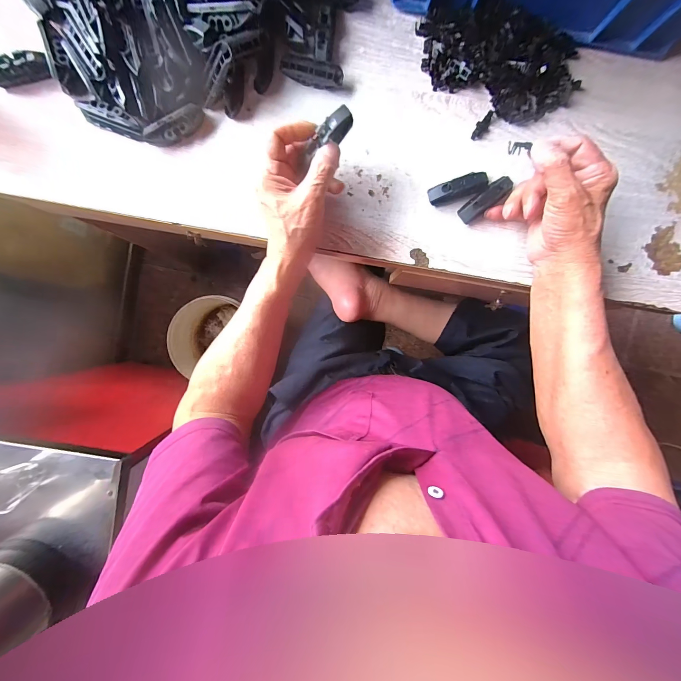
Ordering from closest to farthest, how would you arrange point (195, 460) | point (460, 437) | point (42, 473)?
point (195, 460), point (460, 437), point (42, 473)

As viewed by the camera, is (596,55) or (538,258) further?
(596,55)

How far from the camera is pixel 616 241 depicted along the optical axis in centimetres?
36.5

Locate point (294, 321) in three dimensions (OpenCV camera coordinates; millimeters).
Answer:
(-107, -45, 711)

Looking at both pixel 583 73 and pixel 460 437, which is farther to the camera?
pixel 583 73

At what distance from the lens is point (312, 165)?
0.294 metres

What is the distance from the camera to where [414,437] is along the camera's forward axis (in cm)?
31.3

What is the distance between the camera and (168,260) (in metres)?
1.006

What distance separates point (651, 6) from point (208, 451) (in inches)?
25.72

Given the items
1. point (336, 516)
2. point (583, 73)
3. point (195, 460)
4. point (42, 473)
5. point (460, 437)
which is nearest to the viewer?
point (336, 516)

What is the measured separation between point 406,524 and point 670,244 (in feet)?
1.513

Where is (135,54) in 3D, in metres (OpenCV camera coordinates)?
(-0.212, -0.296, 0.315)

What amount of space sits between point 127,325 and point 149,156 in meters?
0.772

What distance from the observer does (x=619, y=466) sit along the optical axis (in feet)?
0.904

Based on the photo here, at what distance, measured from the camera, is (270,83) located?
35.4 centimetres

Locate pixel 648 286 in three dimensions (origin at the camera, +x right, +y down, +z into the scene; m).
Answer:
(0.379, -0.066, 0.374)

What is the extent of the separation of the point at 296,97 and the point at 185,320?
704mm

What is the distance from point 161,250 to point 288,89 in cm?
79.5

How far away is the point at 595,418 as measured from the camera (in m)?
0.292

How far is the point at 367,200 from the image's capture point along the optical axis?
0.368 m

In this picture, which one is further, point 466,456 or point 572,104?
point 572,104

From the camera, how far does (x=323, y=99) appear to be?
35.9 centimetres

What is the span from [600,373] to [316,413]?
307 mm
